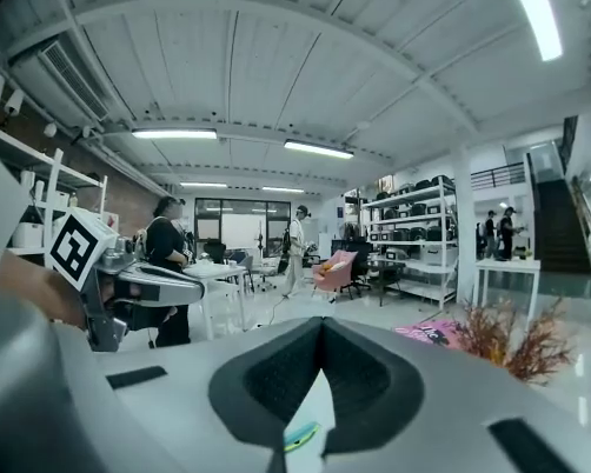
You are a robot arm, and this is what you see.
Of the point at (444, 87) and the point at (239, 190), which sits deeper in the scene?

the point at (239, 190)

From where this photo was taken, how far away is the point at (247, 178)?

about 446 centimeters

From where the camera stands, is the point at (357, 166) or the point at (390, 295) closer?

the point at (390, 295)

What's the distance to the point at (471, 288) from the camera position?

about 185 centimeters

